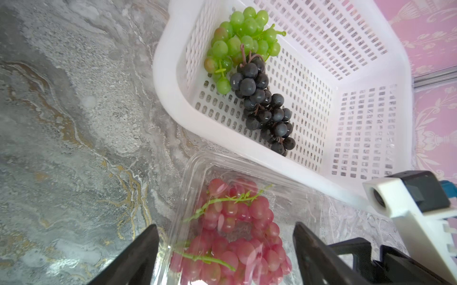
### If you faced the camera, which of your ears, left or right, would be farther from the white basket near column 338, row 71?
right

### Scanning sideways across the image, starting from which edge, left or right, would the white basket near column 338, row 71 turn up sooner?
right

